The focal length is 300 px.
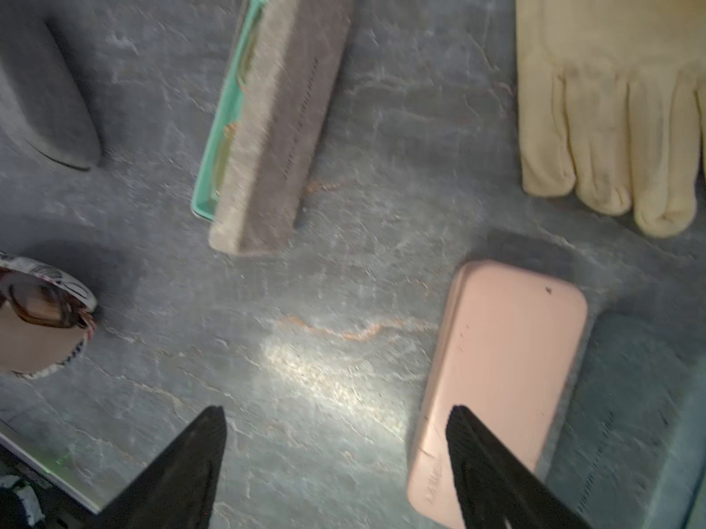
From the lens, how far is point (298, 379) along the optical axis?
9.35 inches

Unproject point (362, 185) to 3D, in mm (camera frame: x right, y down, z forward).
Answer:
(6, -54, 218)

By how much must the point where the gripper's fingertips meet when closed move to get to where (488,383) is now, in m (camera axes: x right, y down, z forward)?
(0.088, 0.018, 0.092)

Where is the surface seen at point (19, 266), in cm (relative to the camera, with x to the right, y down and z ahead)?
(-25.2, 0.1, 20.6)

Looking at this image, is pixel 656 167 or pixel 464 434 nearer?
pixel 464 434

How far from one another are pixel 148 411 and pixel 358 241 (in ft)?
0.787

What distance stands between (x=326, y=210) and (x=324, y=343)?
95 mm

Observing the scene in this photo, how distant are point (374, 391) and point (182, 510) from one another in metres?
0.171

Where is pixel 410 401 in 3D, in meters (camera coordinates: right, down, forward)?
(0.042, 0.095, 0.228)

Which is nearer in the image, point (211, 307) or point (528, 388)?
point (528, 388)

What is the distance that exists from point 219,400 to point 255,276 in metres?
0.107

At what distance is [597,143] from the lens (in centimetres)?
19.0

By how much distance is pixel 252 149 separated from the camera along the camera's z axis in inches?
5.72

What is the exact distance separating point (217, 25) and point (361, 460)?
0.337 m

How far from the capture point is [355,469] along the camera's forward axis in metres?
0.238

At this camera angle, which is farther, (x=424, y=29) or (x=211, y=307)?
(x=211, y=307)

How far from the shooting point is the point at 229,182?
5.83 inches

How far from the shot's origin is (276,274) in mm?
232

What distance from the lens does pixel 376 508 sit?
0.783 feet

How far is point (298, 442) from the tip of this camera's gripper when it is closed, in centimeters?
17.4

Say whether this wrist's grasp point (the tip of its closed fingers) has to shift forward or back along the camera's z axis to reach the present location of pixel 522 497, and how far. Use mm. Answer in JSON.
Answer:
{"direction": "back", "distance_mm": 31}

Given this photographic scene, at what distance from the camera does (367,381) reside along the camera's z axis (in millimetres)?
230

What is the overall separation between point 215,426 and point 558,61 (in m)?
0.256

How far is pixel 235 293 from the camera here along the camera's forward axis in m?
0.238

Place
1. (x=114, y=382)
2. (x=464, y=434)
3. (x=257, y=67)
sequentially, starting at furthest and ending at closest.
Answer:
(x=114, y=382)
(x=257, y=67)
(x=464, y=434)

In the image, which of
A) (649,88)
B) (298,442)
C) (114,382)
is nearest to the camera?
(649,88)

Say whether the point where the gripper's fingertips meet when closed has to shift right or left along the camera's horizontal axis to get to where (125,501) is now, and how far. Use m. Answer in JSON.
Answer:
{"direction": "left", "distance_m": 0.039}
